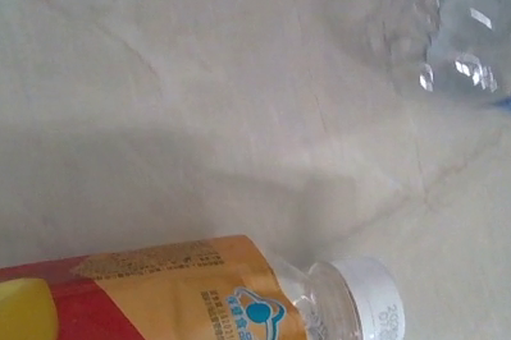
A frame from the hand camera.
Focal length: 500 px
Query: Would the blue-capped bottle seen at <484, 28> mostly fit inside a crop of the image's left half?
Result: no
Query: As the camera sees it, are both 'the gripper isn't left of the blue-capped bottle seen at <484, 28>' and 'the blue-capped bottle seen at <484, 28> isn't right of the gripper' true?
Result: no
